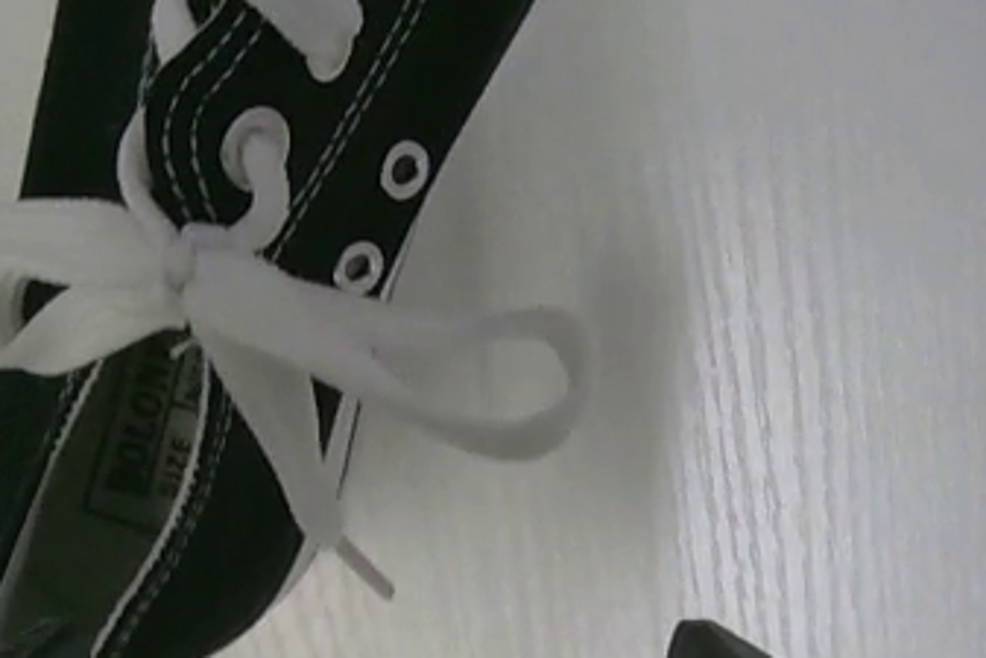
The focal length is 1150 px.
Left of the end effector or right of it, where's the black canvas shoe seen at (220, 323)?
left
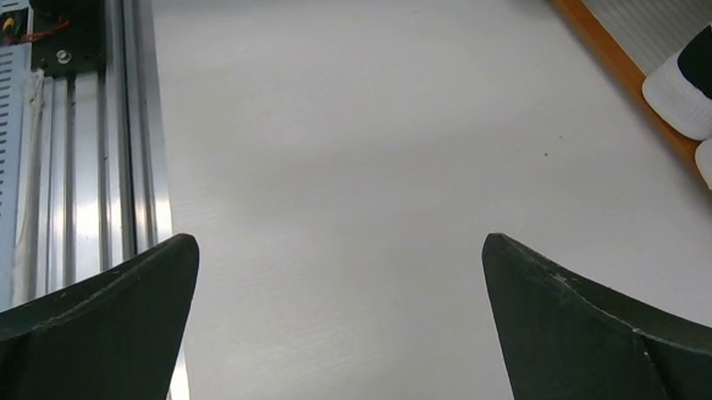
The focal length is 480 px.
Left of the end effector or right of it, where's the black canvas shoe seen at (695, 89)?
right
